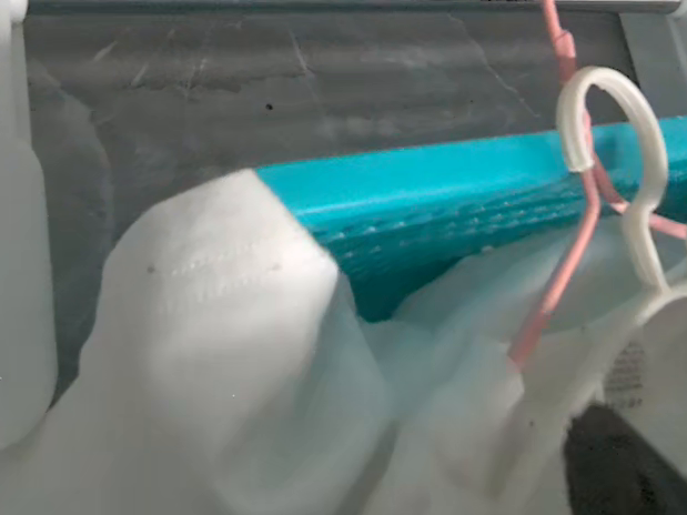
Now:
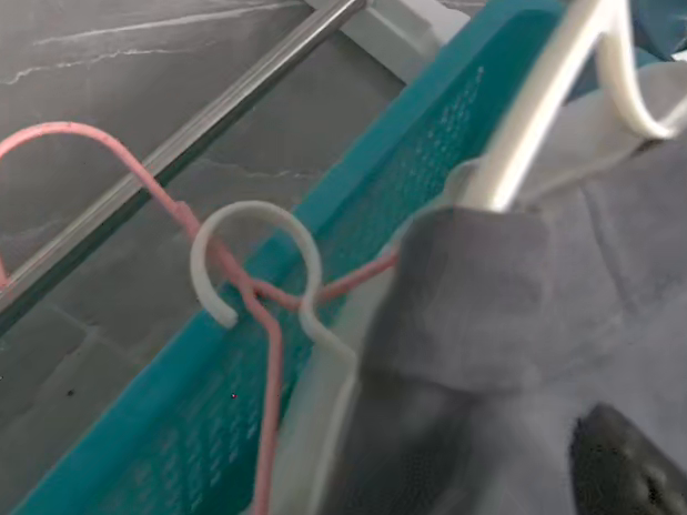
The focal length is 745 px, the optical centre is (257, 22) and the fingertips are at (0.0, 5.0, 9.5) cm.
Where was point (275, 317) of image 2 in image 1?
[599, 203]
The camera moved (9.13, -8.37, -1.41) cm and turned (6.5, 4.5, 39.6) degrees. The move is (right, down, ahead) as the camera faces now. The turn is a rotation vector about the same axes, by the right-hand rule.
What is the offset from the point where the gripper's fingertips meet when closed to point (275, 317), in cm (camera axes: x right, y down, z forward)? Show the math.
In image 1: (599, 203)
Lens distortion: small
Corrected for the turn = (599, 203) rotated by (-6.5, -4.5, -39.6) degrees = (602, 41)
Disparity in x = 602 - 275 = 327 px
Pixels from centre = 602 - 257 = 345 px
Depth = (focal length * move right - pixels from centre * move ahead) / disparity = (745 * 9.13 - 345 * (-1.41)) / 327 = (6801.85 - (-486.45)) / 327 = 7288.3 / 327 = 22.3 cm
Right of the camera: about 0.6 cm
Down from the camera: about 8.3 cm
Offset = (right, down, depth) - fingertips = (0.6, 8.3, 22.3) - (0.0, 5.0, 9.5) = (0.6, 3.3, 12.8) cm
Would closing now pinch that exact spot? no
